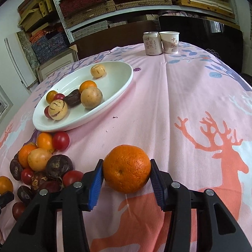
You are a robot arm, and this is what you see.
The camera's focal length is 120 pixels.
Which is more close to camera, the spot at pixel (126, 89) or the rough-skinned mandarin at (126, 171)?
rough-skinned mandarin at (126, 171)

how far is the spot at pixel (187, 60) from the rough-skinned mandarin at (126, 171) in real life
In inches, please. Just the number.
13.7

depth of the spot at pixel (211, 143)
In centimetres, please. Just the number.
12.1

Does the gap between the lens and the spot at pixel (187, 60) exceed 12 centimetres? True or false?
True

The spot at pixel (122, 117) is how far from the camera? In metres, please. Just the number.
0.188

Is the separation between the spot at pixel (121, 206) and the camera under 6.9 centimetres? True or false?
False

